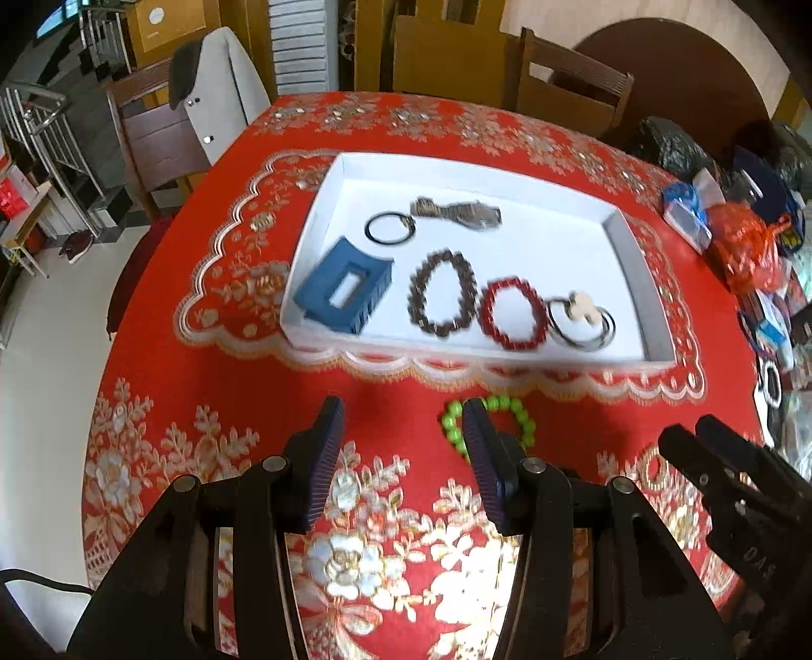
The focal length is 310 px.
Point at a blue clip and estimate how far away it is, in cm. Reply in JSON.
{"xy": [345, 260], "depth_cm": 22.4}
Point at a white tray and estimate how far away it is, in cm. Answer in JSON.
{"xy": [559, 239], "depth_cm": 29.5}
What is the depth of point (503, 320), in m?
0.240
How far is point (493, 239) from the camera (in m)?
0.281
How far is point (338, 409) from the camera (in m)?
0.109
